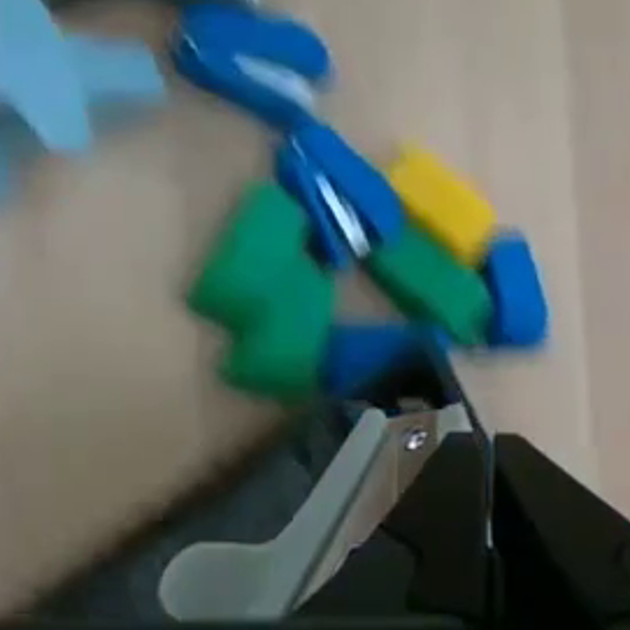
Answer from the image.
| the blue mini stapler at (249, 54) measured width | 2.5 centimetres. |
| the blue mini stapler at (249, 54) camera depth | 19.4 centimetres. |
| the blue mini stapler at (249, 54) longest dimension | 3.9 centimetres. |
